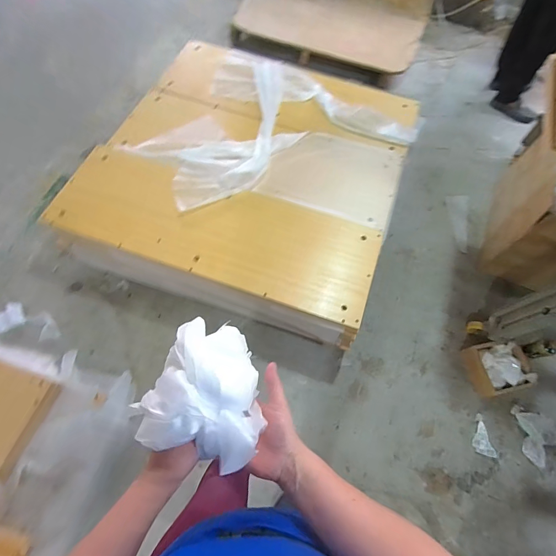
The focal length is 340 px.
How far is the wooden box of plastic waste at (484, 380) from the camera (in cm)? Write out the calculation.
Endpoints: (465, 372), (535, 373)
Physical size ≈ 27.2 cm
Size in the image = √((535 - 465)² + (373 - 372)²) = 70 px
Depth = focal length × physical size / size in the image = 340 × 27.2 / 70 = 132.1 cm
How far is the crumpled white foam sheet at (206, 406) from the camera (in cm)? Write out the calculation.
Endpoints: (202, 317), (154, 451)
Physical size ≈ 17.2 cm
Size in the image = √((202 - 154)² + (451 - 317)²) = 142 px
Depth = focal length × physical size / size in the image = 340 × 17.2 / 142 = 41.2 cm
